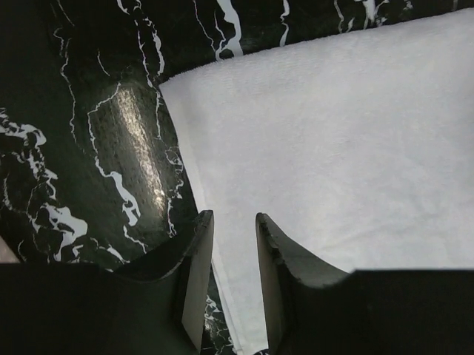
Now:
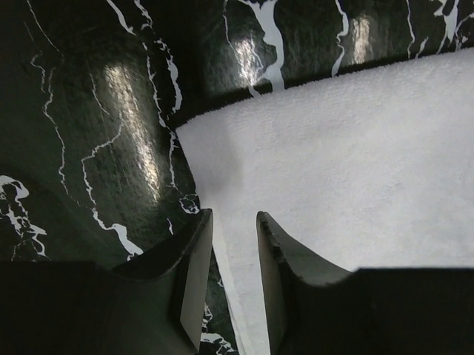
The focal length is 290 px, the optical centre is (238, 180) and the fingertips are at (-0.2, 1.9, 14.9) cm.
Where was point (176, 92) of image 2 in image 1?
[160, 58]
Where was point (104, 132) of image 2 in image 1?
[106, 90]
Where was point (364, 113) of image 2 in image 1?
[305, 74]
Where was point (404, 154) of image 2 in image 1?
[348, 113]
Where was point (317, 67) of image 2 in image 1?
[268, 40]
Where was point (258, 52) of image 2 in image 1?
[220, 28]
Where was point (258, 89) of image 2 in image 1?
[222, 57]
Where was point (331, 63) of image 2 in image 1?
[279, 37]
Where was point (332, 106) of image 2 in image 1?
[279, 68]
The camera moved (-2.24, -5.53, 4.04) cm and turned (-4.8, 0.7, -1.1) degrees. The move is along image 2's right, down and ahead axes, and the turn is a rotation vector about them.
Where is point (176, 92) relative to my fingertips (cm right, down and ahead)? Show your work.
Match in image 1: (160, 58)
Lens distortion: small
Corrected for the turn = (160, 58) rotated by (4.8, -0.7, 1.1) degrees = (156, 26)
Parallax in y = 26 − 92 = -66 px
Pixels from centre = 26 − 180 = -154 px
Depth = (focal length × move down − pixels from centre × move ahead) / parallax = (290 × (-5.53) − (-154) × 4.04) / (-66) = (-1603.7 − (-622.16)) / (-66) = -981.54 / (-66) = 14.9 cm
Right of the camera = (x − centre x) × depth / focal length = (176 − 238) × 14.9 / 290 = -3.2 cm
Down from the camera = (y − centre y) × depth / focal length = (92 − 180) × 14.9 / 290 = -4.5 cm
Offset = (right, down, depth) − fingertips = (-3.2, -4.5, 14.9) − (-0.2, 1.9, 14.9) = (-3.0, -6.4, 0.0) cm
Between the fingers? no
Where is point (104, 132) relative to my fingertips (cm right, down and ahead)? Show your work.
Match in image 1: (106, 90)
Lens distortion: small
Corrected for the turn = (106, 90) rotated by (4.8, -0.7, 1.1) degrees = (100, 59)
Parallax in y = 59 − 132 = -73 px
Pixels from centre = 59 − 180 = -121 px
Depth = (focal length × move down − pixels from centre × move ahead) / parallax = (290 × (-5.53) − (-121) × 4.04) / (-73) = (-1603.7 − (-488.84)) / (-73) = -1114.86 / (-73) = 15.3 cm
Right of the camera = (x − centre x) × depth / focal length = (104 − 238) × 15.3 / 290 = -7.1 cm
Down from the camera = (y − centre y) × depth / focal length = (132 − 180) × 15.3 / 290 = -2.5 cm
Offset = (right, down, depth) − fingertips = (-7.1, -2.5, 15.3) − (-0.2, 1.9, 14.9) = (-6.9, -4.4, 0.4) cm
Between the fingers? no
